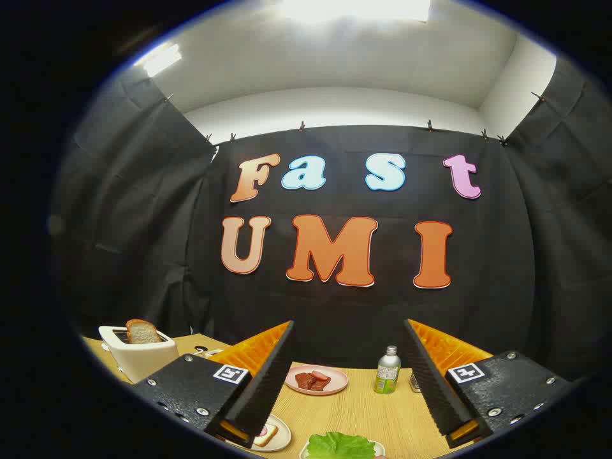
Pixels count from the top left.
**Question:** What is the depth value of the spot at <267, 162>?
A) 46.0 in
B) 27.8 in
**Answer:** A) 46.0 in

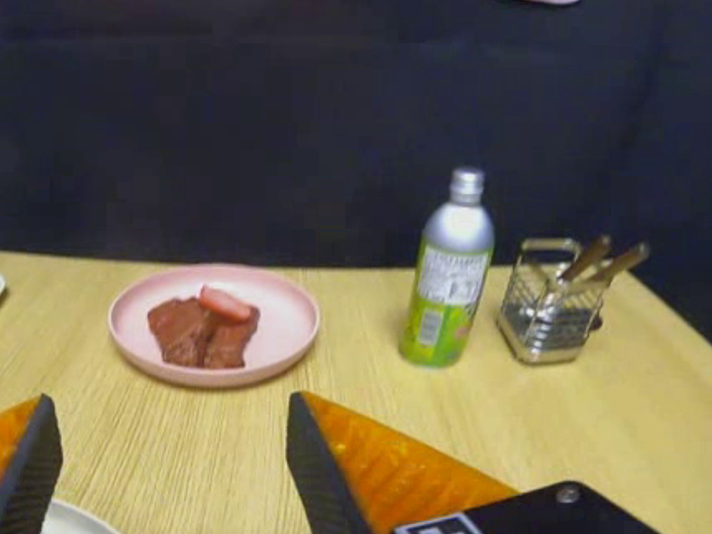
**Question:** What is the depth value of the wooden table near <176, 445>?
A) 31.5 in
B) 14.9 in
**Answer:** B) 14.9 in

